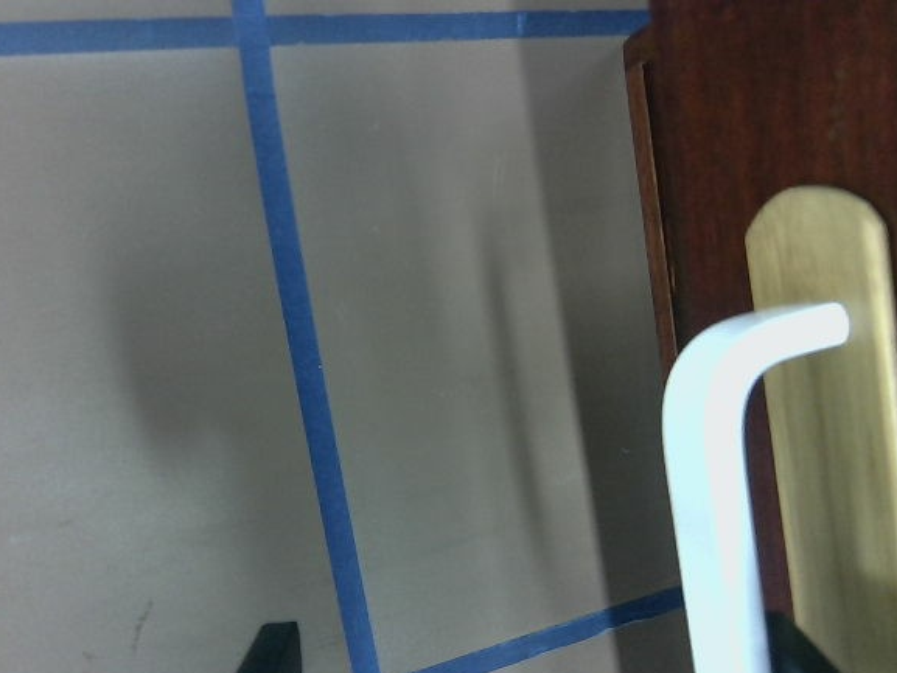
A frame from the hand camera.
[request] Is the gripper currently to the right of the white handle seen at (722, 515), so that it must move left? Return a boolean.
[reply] false
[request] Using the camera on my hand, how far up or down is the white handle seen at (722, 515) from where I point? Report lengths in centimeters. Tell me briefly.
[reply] You need 3.6 cm up.
